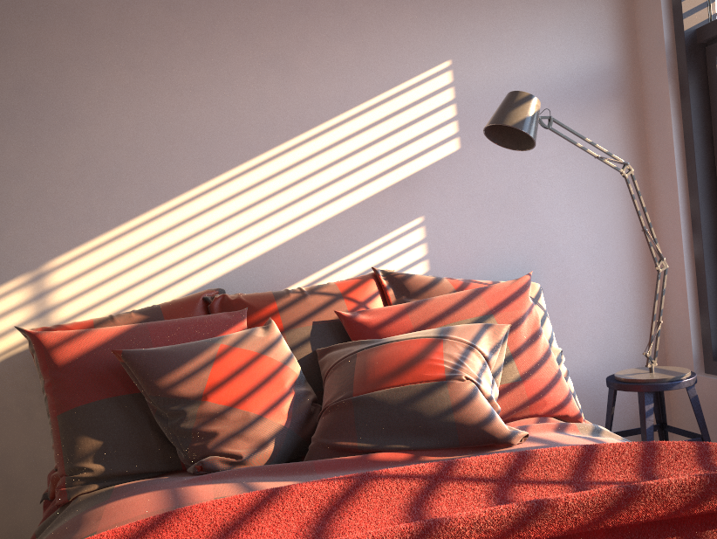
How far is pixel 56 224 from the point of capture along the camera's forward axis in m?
2.98

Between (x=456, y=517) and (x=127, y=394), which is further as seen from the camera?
(x=127, y=394)

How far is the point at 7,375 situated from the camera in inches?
115

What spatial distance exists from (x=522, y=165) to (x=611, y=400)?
106 cm

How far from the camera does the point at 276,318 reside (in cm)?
281

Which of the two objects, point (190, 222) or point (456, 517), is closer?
point (456, 517)

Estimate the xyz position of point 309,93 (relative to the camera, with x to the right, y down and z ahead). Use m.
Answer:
(-0.20, -0.72, 3.20)

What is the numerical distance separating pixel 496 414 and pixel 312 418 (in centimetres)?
58

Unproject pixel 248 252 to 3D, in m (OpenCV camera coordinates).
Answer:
(-0.45, -0.07, 3.14)

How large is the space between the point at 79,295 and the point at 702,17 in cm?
279

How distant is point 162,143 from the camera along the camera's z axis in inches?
121

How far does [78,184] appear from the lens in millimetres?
2997

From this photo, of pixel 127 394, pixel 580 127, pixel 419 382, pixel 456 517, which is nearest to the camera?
pixel 456 517

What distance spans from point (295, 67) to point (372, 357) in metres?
1.40

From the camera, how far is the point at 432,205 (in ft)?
10.9

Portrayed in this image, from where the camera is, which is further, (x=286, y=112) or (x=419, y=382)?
(x=286, y=112)

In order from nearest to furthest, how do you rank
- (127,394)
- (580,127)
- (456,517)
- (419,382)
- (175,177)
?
(456,517), (419,382), (127,394), (175,177), (580,127)

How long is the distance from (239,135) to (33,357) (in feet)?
3.84

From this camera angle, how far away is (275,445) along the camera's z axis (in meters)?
2.23

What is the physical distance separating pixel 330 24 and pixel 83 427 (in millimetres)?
1892

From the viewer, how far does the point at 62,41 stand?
2.99 metres

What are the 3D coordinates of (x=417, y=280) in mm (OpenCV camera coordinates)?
(229, 45, 3024)

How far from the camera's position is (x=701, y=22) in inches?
130
